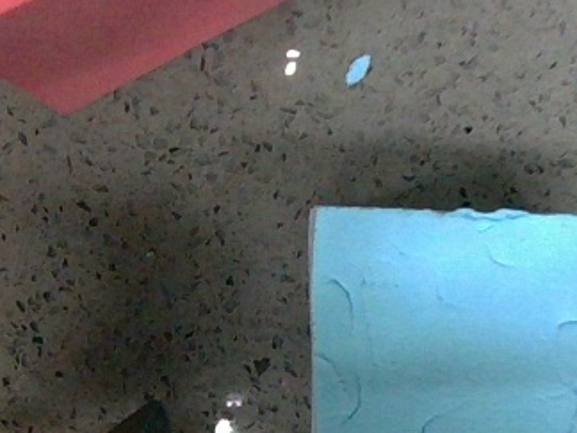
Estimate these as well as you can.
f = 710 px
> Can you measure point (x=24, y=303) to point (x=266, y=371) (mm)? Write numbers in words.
Fifty-six millimetres.
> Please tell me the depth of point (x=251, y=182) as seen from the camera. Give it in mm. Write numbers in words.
One hundred seventy millimetres.
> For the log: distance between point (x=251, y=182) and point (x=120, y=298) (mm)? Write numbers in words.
Forty millimetres.
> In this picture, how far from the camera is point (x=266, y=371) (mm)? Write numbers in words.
One hundred sixty-seven millimetres.
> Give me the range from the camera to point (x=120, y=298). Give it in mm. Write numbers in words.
One hundred sixty-seven millimetres.
